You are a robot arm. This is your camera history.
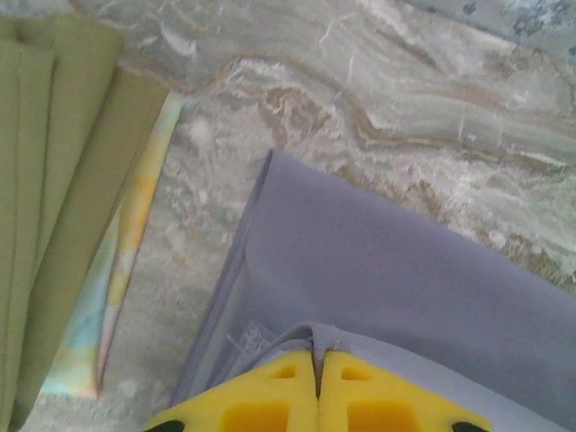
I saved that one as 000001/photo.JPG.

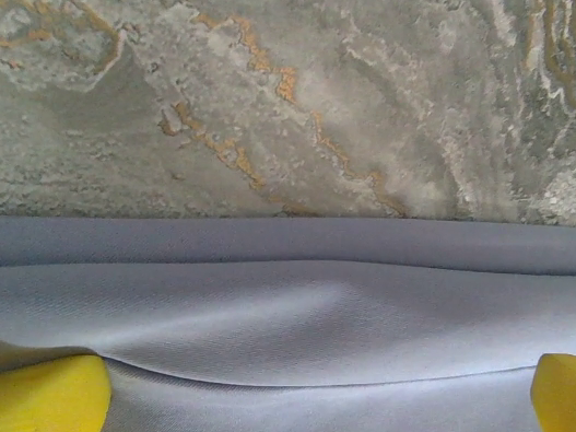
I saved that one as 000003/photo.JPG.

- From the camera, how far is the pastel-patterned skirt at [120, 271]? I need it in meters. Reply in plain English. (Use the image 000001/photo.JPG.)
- 0.268 m, roughly.
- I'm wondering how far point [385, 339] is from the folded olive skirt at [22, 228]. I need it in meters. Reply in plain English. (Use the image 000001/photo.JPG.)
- roughly 0.228 m
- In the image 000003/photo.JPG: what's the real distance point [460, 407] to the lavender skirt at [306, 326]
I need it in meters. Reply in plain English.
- Estimated: 0.072 m.
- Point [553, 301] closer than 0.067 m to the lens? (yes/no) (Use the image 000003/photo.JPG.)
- No
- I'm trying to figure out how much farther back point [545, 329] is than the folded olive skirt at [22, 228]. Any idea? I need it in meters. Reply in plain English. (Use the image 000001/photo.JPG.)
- 0.119 m.
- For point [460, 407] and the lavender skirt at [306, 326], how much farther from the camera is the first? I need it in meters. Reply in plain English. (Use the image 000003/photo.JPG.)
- I'd say 0.035 m.
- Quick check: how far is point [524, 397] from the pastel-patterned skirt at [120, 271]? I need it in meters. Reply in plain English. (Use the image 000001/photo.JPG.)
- Estimated: 0.299 m.
